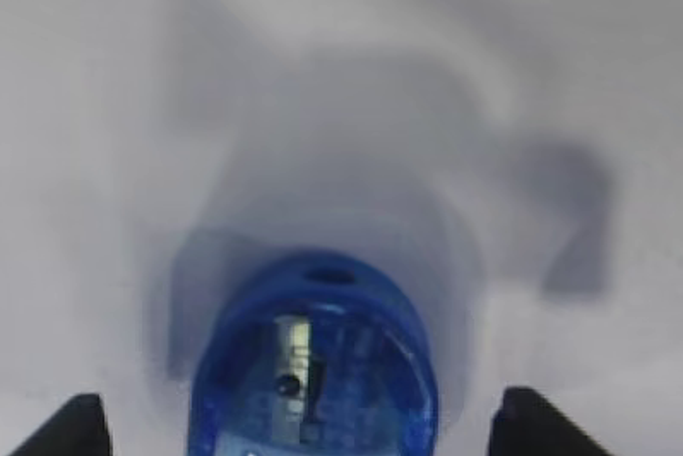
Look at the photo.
fingertips—the pencil sharpener at <314, 390> distance?
Answer: 0.4 centimetres
